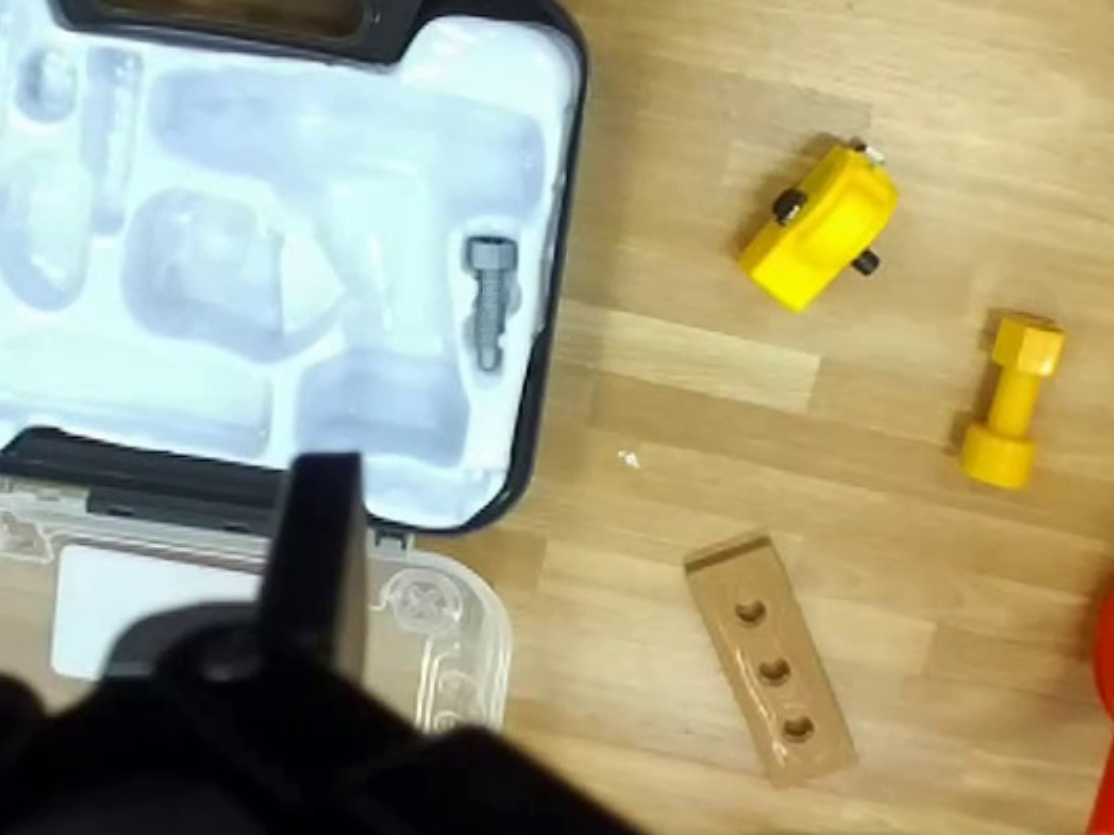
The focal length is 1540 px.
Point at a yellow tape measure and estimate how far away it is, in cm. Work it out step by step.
Location: (821, 229)
Opposite edges: (763, 291), (888, 173)
Apparent size = sqrt((888 - 763)^2 + (291 - 173)^2) = 172 px
Real size ≈ 6.6 cm
Distance = focal length * real size / apparent size = 1540 * 6.6 / 172 = 59.1 cm
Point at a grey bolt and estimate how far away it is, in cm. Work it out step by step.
Location: (491, 298)
Opposite edges: (489, 238), (489, 372)
Apparent size = 372 - 238 = 134 px
Real size ≈ 5.5 cm
Distance = focal length * real size / apparent size = 1540 * 5.5 / 134 = 63.2 cm
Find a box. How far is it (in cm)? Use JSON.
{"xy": [122, 468], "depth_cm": 63.9}
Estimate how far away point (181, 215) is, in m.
0.609
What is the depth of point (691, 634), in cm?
69.0
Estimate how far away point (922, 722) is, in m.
0.694
